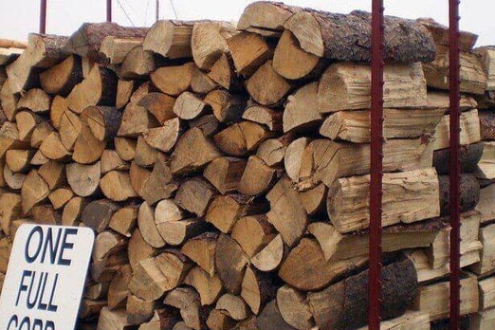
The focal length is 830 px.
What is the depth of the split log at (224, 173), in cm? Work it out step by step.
Edge pixels: (202, 173), (242, 173)
True size ~ 20.4 cm
Apparent size = 242 - 202 = 40 px
Distance from the camera = focal length * true size / apparent size = 830 * 20.4 / 40 = 423.3 cm
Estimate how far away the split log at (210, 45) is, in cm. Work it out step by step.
Edge pixels: (207, 21), (207, 70)
True size ~ 24.4 cm
Apparent size = 70 - 21 = 49 px
Distance from the camera = focal length * true size / apparent size = 830 * 24.4 / 49 = 413.3 cm
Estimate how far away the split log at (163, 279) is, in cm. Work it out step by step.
Edge pixels: (130, 292), (181, 257)
True size ~ 34.1 cm
Apparent size = sqrt((181 - 130)**2 + (292 - 257)**2) = 62 px
Distance from the camera = focal length * true size / apparent size = 830 * 34.1 / 62 = 456.5 cm
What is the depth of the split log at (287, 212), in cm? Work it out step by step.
Edge pixels: (270, 189), (303, 234)
True size ~ 26.2 cm
Apparent size = sqrt((303 - 270)**2 + (234 - 189)**2) = 56 px
Distance from the camera = focal length * true size / apparent size = 830 * 26.2 / 56 = 388.3 cm
